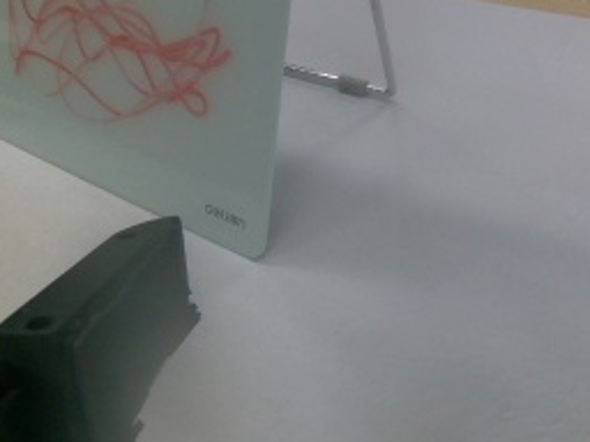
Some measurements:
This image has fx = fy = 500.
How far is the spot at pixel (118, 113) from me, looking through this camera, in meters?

0.234 meters or so.

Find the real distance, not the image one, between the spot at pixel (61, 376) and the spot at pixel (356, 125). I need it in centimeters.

Estimated: 23.7 centimeters.

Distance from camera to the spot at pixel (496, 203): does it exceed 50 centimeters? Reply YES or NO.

NO

